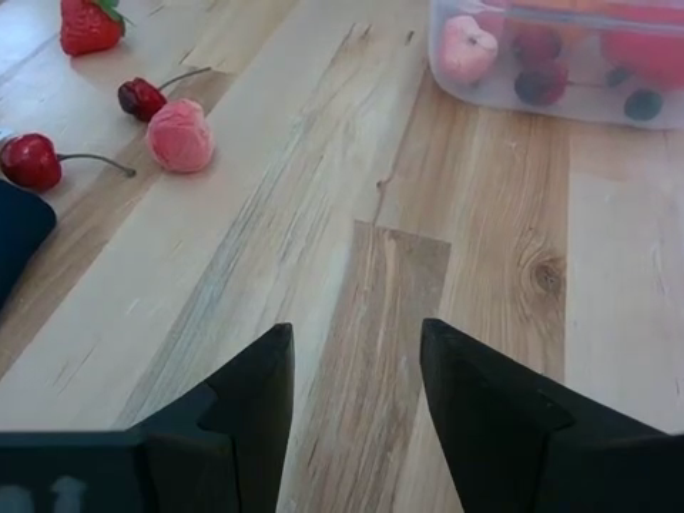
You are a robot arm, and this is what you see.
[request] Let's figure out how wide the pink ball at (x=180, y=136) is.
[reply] Around 2.7 cm, I'd say.
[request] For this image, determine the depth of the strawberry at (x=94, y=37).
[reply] Somewhere near 26.3 cm.
